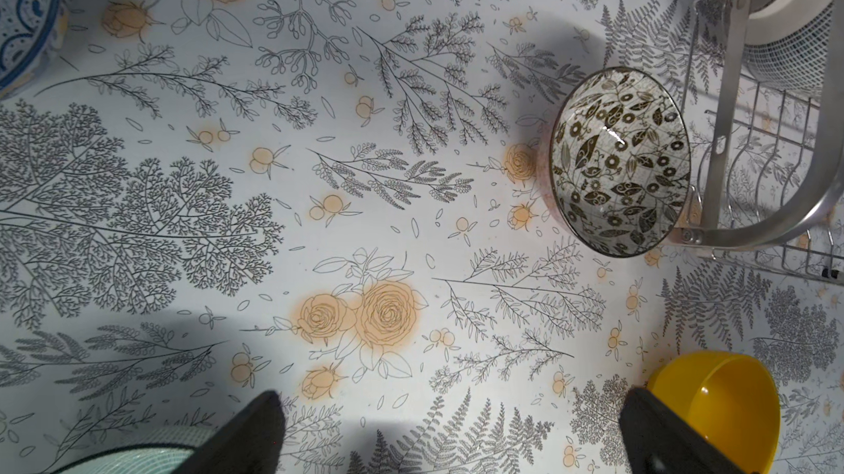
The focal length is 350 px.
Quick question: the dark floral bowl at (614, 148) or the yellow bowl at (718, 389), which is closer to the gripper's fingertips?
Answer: The dark floral bowl.
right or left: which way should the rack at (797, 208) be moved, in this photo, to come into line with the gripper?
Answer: Left.
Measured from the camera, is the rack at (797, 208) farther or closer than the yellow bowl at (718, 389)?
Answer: Closer.
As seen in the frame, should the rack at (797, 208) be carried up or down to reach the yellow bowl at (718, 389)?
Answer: Down.
